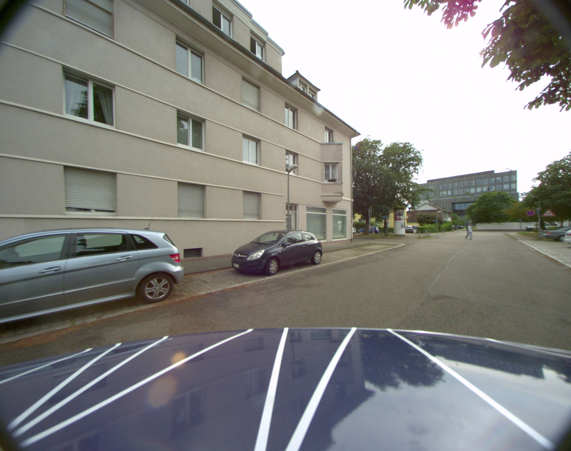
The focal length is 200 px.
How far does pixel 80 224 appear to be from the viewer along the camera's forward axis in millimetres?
6223

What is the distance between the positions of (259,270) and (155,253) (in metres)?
2.88

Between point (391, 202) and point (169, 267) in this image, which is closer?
point (169, 267)

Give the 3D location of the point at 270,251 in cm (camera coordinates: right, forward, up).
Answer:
(-54, 660, -78)

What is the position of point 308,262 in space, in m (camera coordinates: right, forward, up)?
(0.89, 8.04, -1.41)

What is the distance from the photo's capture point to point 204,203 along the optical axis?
9018 mm

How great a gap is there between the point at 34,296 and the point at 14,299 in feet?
0.62

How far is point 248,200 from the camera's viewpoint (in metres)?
10.8

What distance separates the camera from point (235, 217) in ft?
33.1

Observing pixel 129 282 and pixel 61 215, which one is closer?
pixel 129 282

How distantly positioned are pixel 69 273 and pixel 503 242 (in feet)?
94.1

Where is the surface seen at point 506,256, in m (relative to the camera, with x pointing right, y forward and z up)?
(12.23, 11.14, -1.59)

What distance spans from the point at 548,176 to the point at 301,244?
30.3 m

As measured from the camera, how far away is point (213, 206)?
364 inches

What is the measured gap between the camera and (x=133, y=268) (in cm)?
392

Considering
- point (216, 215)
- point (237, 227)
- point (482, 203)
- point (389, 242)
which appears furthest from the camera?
point (482, 203)

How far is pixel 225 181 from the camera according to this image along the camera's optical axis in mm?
9642

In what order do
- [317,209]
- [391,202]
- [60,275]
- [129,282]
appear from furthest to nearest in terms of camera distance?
[391,202], [317,209], [129,282], [60,275]

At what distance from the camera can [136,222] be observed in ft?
23.7

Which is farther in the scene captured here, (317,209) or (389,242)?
(389,242)

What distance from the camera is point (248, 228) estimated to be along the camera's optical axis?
10.6 meters

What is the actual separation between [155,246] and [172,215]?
4.18 meters

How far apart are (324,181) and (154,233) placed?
1176 centimetres
